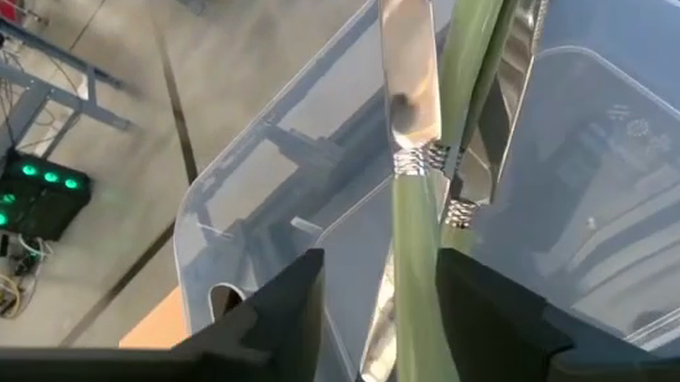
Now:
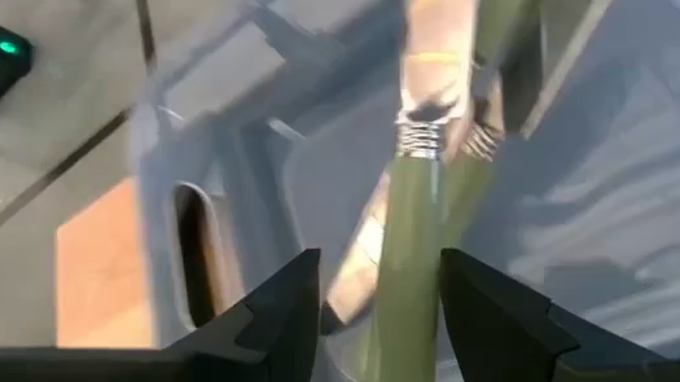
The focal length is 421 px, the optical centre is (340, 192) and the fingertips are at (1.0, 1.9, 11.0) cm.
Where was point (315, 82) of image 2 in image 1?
[325, 182]
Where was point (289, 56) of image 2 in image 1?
[300, 162]
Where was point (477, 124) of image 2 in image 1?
[455, 201]
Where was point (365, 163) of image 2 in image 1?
[375, 240]
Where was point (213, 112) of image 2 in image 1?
[243, 218]
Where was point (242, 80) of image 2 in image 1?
[264, 188]
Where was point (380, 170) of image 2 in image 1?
[387, 241]
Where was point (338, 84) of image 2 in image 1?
[344, 181]
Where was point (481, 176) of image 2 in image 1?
[464, 241]
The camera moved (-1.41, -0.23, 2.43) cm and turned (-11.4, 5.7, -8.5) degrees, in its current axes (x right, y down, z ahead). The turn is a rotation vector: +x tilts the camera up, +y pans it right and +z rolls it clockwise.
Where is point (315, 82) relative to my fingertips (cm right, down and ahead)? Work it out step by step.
In image 1: (325, 182)
Lens distortion: small
With the camera's turn undone = (325, 182) rotated by (11.4, -5.7, 8.5) degrees = (290, 91)
Parallax in x = 290 − 315 = -25 px
Pixels from centre = 290 − 340 = -50 px
Depth = (focal length × move right − pixels from centre × move ahead) ÷ parallax = (421 × (-1.41) − (-50) × 2.43) ÷ (-25) = (-593.61 − (-121.5)) ÷ (-25) = -472.11 ÷ (-25) = 18.9 cm
Right of the camera = (x − centre x) × depth ÷ focal length = (315 − 340) × 18.9 ÷ 421 = -1.1 cm
Down from the camera = (y − centre y) × depth ÷ focal length = (82 − 192) × 18.9 ÷ 421 = -4.9 cm
Offset = (right, down, depth) − fingertips = (-1.1, -4.9, 18.9) − (1.0, 1.9, 11.0) = (-2.1, -6.8, 7.9) cm
Would closing now pinch that exact spot? no
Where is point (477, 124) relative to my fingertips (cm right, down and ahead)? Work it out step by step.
In image 1: (455, 201)
Lens distortion: small
With the camera's turn undone = (455, 201) rotated by (11.4, -5.7, 8.5) degrees = (416, 131)
Parallax in x = 416 − 477 = -61 px
Pixels from centre = 416 − 340 = 76 px
Depth = (focal length × move right − pixels from centre × move ahead) ÷ parallax = (421 × (-1.41) − 76 × 2.43) ÷ (-61) = (-593.61 − 184.68) ÷ (-61) = -778.29 ÷ (-61) = 12.8 cm
Right of the camera = (x − centre x) × depth ÷ focal length = (477 − 340) × 12.8 ÷ 421 = 4.2 cm
Down from the camera = (y − centre y) × depth ÷ focal length = (124 − 192) × 12.8 ÷ 421 = -2.1 cm
Offset = (right, down, depth) − fingertips = (4.2, -2.1, 12.8) − (1.0, 1.9, 11.0) = (3.2, -4.0, 1.8) cm
Would closing now pinch that exact spot? no
